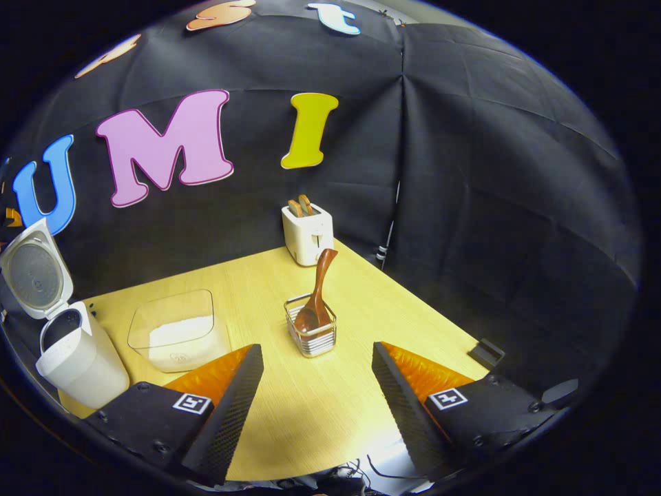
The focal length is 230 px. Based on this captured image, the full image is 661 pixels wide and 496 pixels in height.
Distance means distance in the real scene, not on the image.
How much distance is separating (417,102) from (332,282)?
74.9 cm

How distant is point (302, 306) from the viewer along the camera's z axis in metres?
0.41

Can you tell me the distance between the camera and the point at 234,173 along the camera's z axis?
55.1 cm

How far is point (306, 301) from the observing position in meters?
0.42

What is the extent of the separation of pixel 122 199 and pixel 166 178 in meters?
0.15

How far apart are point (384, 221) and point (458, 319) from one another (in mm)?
523

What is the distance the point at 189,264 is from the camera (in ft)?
2.11

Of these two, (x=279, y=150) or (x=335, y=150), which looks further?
(x=335, y=150)

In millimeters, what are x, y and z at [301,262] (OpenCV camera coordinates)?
(-88, 52, 681)

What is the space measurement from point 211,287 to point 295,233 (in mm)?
317

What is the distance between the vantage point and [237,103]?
42.0 cm

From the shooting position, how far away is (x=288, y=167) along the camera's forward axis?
64.5cm

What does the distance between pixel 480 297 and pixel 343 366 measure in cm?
54.9

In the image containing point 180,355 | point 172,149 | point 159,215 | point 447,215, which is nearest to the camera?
point 180,355

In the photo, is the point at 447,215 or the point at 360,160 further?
the point at 360,160

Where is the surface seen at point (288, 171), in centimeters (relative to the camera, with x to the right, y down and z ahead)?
(-12.7, -27.3, 64.7)

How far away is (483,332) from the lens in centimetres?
60.5

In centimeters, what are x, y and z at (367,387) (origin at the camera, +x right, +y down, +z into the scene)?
(7.2, 27.5, 31.4)

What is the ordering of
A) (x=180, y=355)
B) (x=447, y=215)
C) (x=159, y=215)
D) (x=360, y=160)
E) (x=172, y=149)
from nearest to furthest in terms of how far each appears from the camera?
(x=180, y=355), (x=172, y=149), (x=159, y=215), (x=447, y=215), (x=360, y=160)

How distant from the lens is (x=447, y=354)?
0.36 meters

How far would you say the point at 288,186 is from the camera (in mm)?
685

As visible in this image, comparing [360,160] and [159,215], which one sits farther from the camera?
[360,160]

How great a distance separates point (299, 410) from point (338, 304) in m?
0.30
